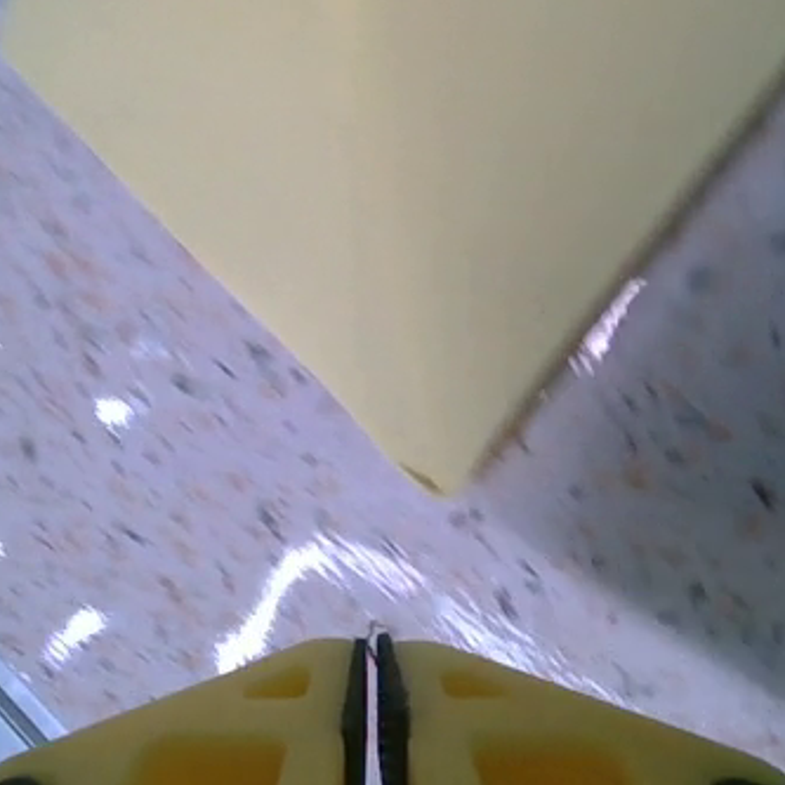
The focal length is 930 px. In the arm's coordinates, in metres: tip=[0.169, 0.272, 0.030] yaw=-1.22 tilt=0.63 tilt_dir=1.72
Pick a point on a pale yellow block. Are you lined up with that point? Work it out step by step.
Pale yellow block: pixel (411, 36)
Spot straight below the gripper: (493, 567)
Error right in the image ≈ -0.012 m
Error up in the image ≈ 0.061 m
Image right, in the arm's axes = (cos(yaw), sin(yaw)) = (cos(-1.22), sin(-1.22)) = (0.344, -0.939)
Image up, in the arm's axes = (-sin(yaw), cos(yaw)) = (0.939, 0.344)
Move = error right · image right + error up · image up = -0.012 · (0.344, -0.939) + 0.061 · (0.939, 0.344) = (0.053, 0.032) m
New position = tip + move = (0.169, 0.272) + (0.053, 0.032) = (0.222, 0.304) m
Length of the move = √(0.053² + 0.032²) = 0.062 m
Lined up (within 0.02 m)? 0.062 ≥ 0.02, so no
